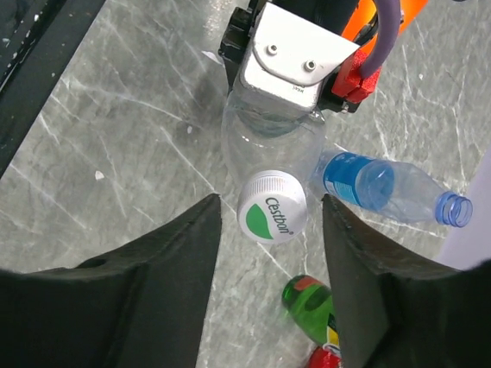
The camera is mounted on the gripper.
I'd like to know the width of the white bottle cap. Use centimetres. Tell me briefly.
Best guess: 3.0 centimeters.
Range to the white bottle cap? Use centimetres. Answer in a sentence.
The white bottle cap sits about 14.9 centimeters away.
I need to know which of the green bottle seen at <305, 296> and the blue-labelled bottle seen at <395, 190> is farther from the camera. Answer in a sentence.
The green bottle is deeper.
